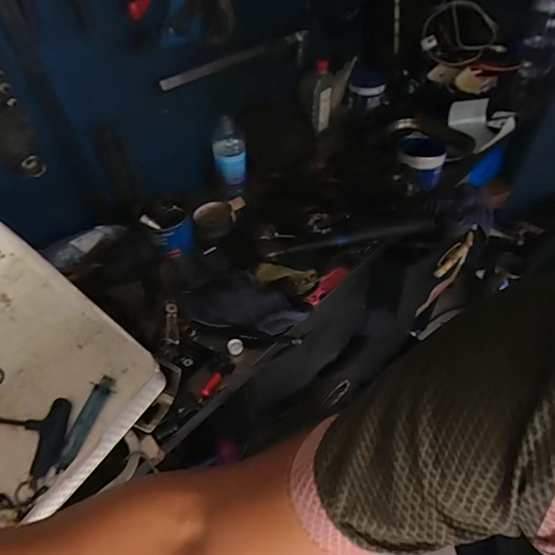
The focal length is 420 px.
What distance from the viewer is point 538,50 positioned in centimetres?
126.7

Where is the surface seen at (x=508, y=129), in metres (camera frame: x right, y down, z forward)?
(0.547, -0.351, 1.001)

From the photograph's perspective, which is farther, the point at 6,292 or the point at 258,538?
the point at 6,292

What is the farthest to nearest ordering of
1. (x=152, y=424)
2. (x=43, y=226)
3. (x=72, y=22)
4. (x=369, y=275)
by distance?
(x=369, y=275) → (x=43, y=226) → (x=72, y=22) → (x=152, y=424)

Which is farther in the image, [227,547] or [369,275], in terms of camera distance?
[369,275]

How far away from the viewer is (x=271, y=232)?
2.690 ft

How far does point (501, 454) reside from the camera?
6.51 inches

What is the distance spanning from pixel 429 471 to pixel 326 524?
66 mm

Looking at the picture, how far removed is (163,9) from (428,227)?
2.027ft

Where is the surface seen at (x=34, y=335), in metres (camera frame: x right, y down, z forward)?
(-0.327, 0.078, 0.568)

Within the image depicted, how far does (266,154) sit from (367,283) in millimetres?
383

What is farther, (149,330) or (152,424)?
(149,330)

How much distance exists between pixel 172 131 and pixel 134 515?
2.352 feet

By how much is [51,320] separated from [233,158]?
50.6cm

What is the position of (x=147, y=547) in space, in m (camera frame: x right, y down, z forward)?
(-0.089, 0.184, 0.288)

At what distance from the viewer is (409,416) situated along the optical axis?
7.81 inches

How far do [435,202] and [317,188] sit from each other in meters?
0.26

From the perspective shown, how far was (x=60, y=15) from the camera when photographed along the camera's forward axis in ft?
2.01

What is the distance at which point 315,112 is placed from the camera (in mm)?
1094

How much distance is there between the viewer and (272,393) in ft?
2.92

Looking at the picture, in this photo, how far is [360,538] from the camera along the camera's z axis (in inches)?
8.34

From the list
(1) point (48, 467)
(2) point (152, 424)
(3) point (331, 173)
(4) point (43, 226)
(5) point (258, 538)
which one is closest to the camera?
(5) point (258, 538)

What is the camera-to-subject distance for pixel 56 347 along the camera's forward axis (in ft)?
1.84
